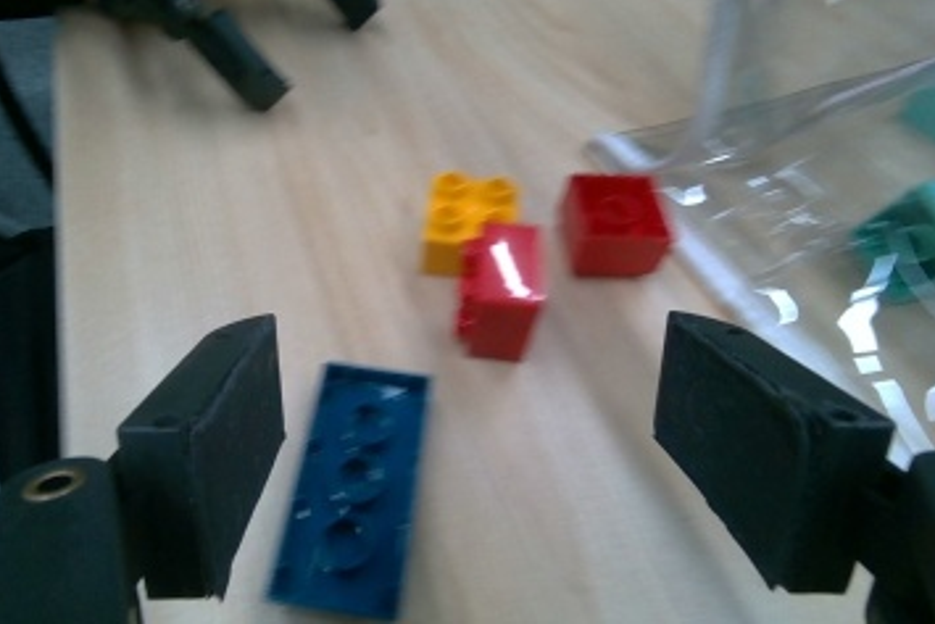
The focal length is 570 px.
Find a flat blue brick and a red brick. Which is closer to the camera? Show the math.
Flat blue brick: at (351, 488), depth ≈ 15.0 cm
Red brick: at (614, 222), depth ≈ 19.4 cm
Compare the depths: 15.0 < 19.4
Answer: flat blue brick
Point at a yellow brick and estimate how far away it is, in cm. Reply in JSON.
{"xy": [462, 217], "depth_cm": 19.0}
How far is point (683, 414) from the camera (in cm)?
9.1
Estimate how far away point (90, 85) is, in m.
0.257
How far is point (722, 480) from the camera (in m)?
0.082
